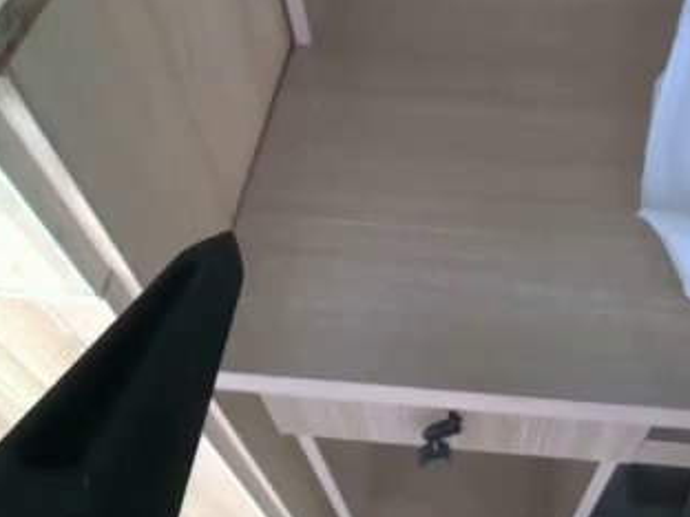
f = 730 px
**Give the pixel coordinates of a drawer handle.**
441,440

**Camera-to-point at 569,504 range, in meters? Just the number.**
0.812

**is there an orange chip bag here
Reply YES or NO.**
NO

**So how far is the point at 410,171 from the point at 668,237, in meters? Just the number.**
0.211

